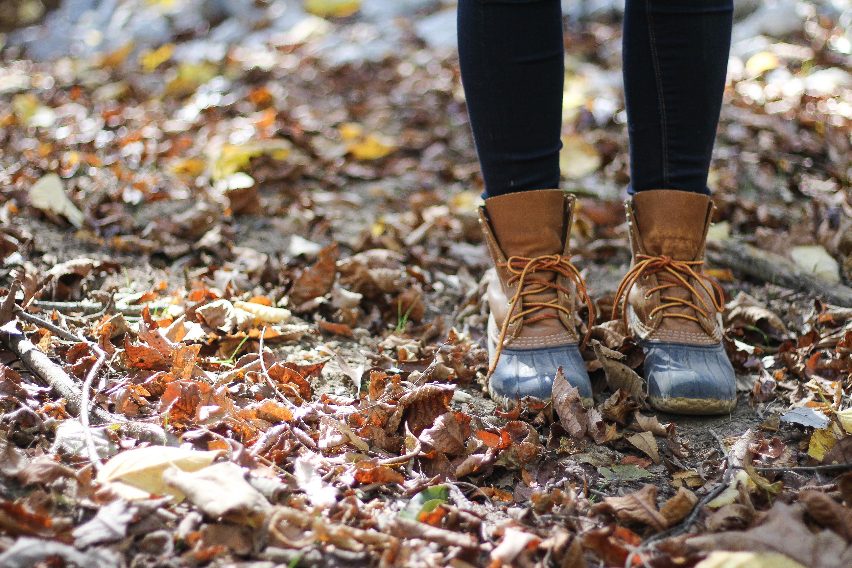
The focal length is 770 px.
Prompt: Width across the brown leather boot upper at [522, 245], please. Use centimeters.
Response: ~8.1 centimetres.

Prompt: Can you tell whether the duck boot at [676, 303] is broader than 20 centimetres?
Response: No.

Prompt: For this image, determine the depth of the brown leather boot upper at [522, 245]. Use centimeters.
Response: ~80.7 centimetres.

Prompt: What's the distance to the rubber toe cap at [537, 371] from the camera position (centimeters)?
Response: ~76.6 centimetres.

